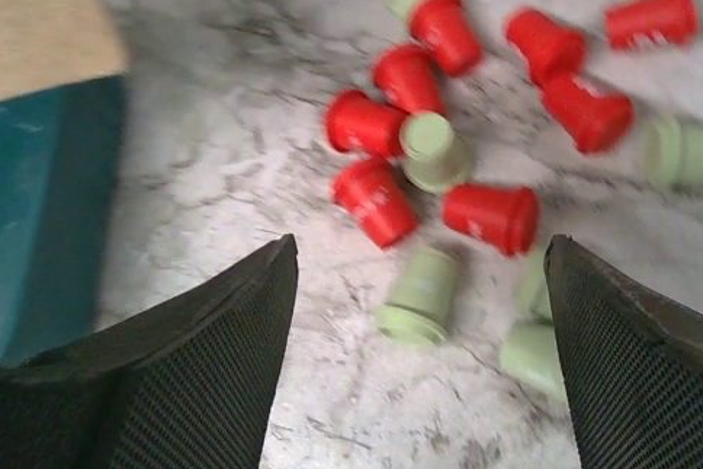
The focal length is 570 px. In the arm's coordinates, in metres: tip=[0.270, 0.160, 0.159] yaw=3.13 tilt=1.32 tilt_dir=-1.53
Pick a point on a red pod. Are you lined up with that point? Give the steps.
Red pod: pixel (493, 215)
Where the gripper would land if lowered vertically: (475, 348)
Offset right in the image: about 0.014 m
Offset up in the image: about 0.054 m
Image right, in the arm's axes = (cos(yaw), sin(yaw)) = (cos(3.13), sin(3.13)) = (-1.000, 0.012)
Image up, in the arm's axes = (-sin(yaw), cos(yaw)) = (-0.012, -1.000)
Move = offset right * image right + offset up * image up = 0.014 * (-1.000, 0.012) + 0.054 * (-0.012, -1.000) = (-0.015, -0.054) m
Target = tip + move = (0.270, 0.160) + (-0.015, -0.054) = (0.255, 0.106) m
Distance to move = sqrt((-0.015)^2 + (-0.054)^2) = 0.056 m
Lined up (within 0.02 m)? 0.056 >= 0.02, so no
